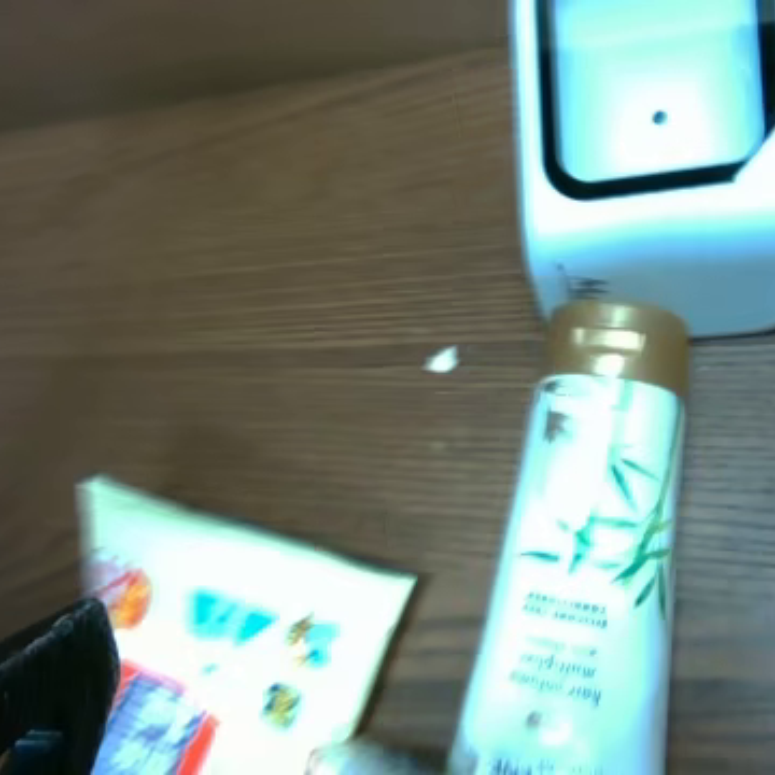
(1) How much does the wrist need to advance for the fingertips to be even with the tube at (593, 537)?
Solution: 100mm
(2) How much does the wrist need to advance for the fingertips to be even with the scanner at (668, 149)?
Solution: 155mm
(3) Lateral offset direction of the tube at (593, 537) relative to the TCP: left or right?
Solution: right
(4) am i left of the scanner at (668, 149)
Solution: yes
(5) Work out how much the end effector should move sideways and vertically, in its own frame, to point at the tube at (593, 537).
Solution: right 44mm, then down 57mm
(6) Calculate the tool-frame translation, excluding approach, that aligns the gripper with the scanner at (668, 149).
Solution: right 68mm, then up 48mm
